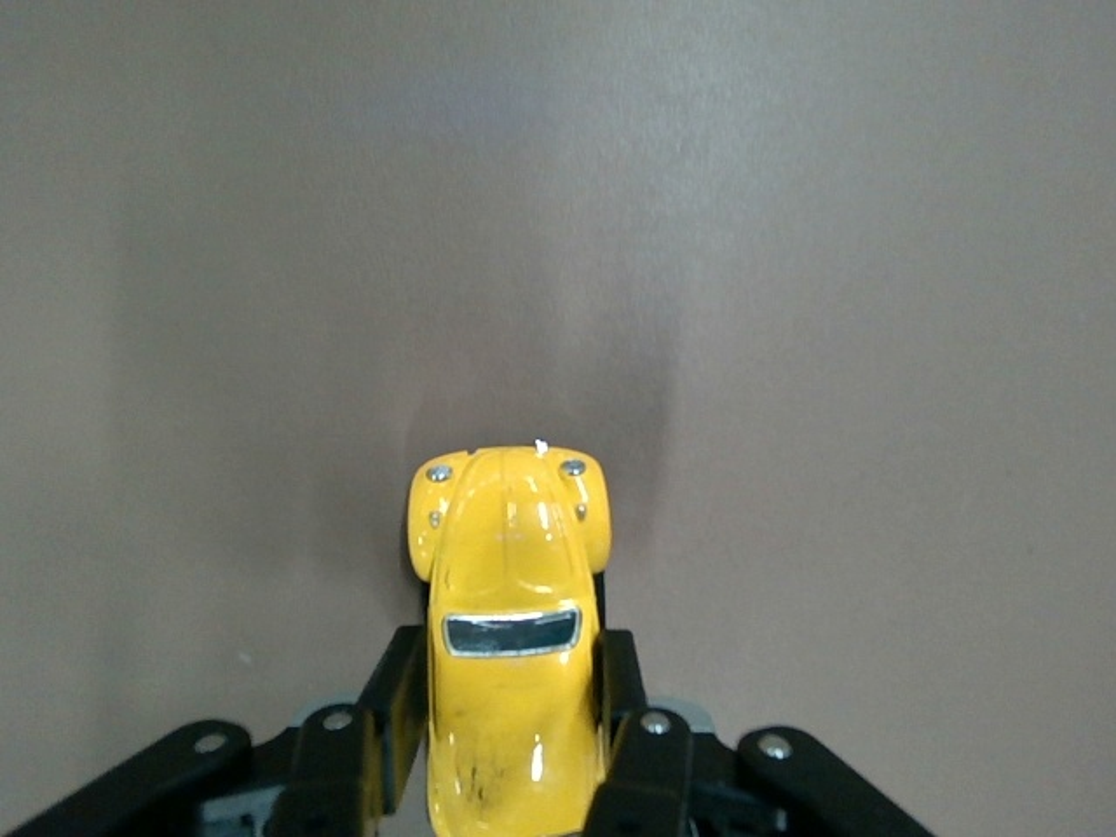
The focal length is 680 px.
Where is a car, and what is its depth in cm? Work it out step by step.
Location: (508, 647)
Edge pixels: (428, 639), (597, 639)
Size in pixels = 597 - 428 = 169 px
True size ≈ 3.6 cm
Distance from the camera = focal length * true size / size in pixels = 680 * 3.6 / 169 = 14.5 cm
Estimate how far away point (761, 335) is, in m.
0.17
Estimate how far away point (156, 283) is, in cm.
16.2
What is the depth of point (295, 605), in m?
0.17
